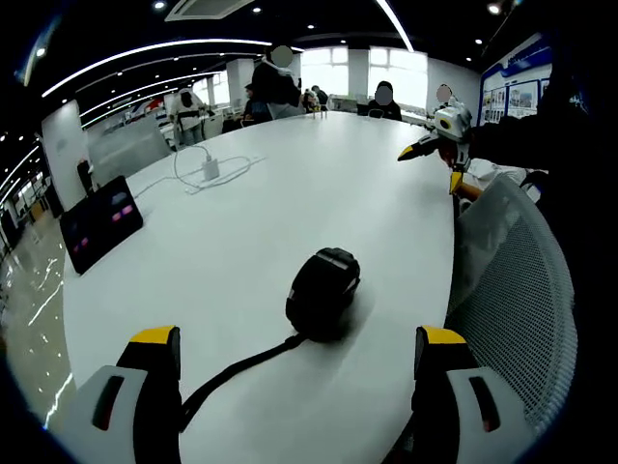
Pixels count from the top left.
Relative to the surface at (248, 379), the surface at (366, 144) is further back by 626 mm.
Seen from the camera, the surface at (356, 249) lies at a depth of 312 mm.
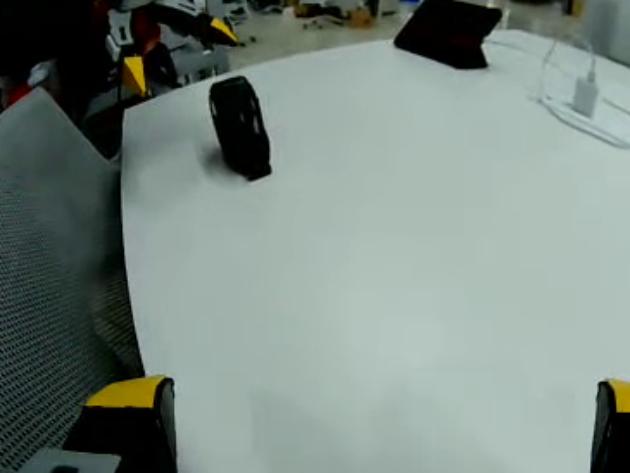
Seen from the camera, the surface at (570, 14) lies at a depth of 3623 mm.
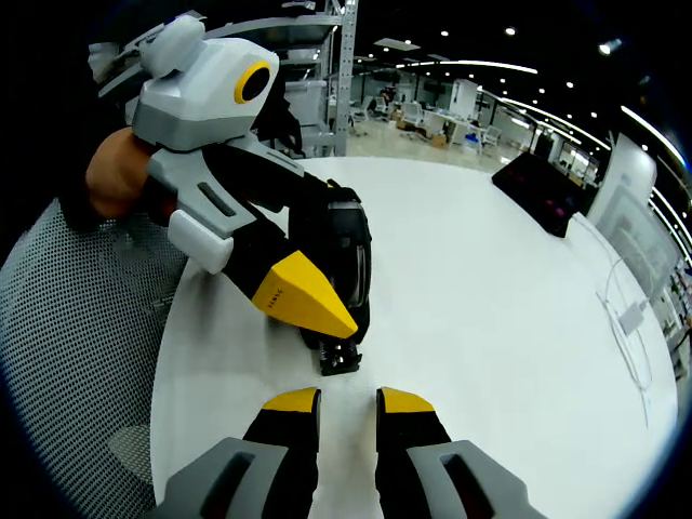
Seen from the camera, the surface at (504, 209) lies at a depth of 340 mm.
